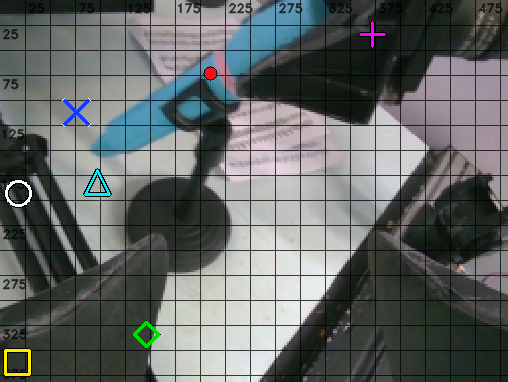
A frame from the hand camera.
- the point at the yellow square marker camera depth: 63 mm
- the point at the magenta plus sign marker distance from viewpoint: 188 mm
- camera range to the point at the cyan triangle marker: 438 mm
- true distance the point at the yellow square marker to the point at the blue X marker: 468 mm
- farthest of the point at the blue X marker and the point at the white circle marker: the point at the blue X marker
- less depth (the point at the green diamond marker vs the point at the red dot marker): the point at the green diamond marker
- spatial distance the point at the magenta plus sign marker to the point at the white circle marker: 324 mm
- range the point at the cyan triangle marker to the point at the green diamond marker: 346 mm
